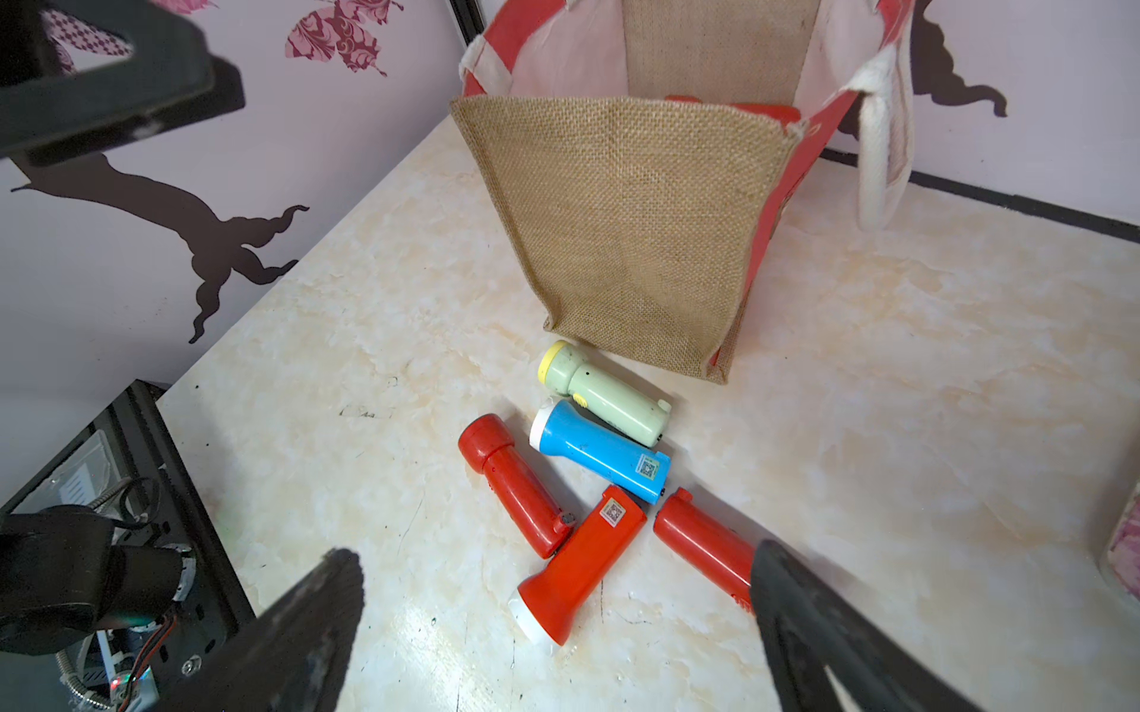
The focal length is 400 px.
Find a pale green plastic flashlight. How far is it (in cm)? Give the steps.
Location: (572, 377)
Edge pixels: (544, 357), (663, 429)
Size in pixels = √((663 - 544)² + (429 - 357)²) = 139 px
Real size ≈ 12.0 cm
Distance = focal length × real size / size in pixels = 400 × 12.0 / 139 = 34.5 cm
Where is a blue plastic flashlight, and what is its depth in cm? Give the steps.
Location: (564, 434)
Edge pixels: (535, 417), (665, 478)
Size in pixels = √((665 - 535)² + (478 - 417)²) = 144 px
Real size ≈ 11.5 cm
Distance = focal length × real size / size in pixels = 400 × 11.5 / 144 = 31.9 cm
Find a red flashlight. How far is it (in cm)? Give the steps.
Location: (488, 451)
Edge pixels: (471, 423), (561, 544)
Size in pixels = √((561 - 471)² + (544 - 423)²) = 151 px
Real size ≈ 12.1 cm
Distance = focal length × real size / size in pixels = 400 × 12.1 / 151 = 32.1 cm
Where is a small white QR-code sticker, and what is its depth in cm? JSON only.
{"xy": [611, 512], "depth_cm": 31.1}
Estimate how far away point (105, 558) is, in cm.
32.9
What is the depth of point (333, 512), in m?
0.402
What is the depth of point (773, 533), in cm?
30.5
